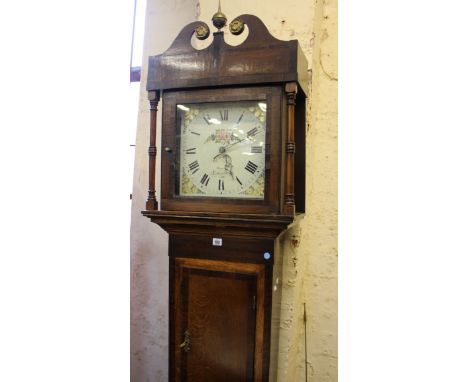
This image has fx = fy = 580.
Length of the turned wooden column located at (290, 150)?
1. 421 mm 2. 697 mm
1. 421 mm
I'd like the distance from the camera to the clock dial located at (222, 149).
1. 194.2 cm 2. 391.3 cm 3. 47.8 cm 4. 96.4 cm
1. 194.2 cm
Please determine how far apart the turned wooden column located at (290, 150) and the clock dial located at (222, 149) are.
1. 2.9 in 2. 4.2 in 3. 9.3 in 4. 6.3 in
3. 9.3 in
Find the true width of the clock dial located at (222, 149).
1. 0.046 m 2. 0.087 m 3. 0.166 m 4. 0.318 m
4. 0.318 m
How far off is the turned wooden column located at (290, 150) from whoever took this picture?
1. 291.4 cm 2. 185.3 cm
2. 185.3 cm
